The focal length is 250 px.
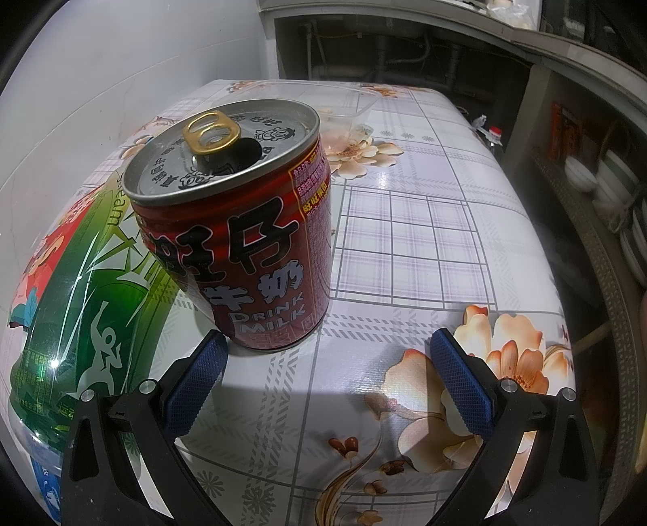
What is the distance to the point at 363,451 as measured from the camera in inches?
3.32

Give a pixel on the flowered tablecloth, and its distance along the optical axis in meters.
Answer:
(404, 227), 0.158 meters

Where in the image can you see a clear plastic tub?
(324,105)

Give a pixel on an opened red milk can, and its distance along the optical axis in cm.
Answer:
[235,243], 5.3 cm

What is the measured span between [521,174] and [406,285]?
90.9 centimetres

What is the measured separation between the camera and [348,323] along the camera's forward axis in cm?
12.1

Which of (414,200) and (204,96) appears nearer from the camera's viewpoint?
(414,200)

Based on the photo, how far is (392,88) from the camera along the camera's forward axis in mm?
385

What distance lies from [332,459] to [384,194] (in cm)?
17.1

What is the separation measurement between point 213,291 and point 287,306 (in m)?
0.03

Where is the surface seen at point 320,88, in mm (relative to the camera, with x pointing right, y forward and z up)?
(-19, 377, 331)

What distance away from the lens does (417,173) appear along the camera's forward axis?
0.20m

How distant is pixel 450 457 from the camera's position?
3.05 inches

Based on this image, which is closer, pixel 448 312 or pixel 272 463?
pixel 272 463

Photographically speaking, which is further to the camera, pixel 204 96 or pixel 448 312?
pixel 204 96

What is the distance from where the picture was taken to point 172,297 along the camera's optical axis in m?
0.12

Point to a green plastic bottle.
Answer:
(81, 304)

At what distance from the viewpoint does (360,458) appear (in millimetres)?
82

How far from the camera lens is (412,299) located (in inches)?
5.01

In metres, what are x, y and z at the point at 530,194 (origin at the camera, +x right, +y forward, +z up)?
(0.782, 0.709, 0.282)

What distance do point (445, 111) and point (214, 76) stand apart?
61.1 cm
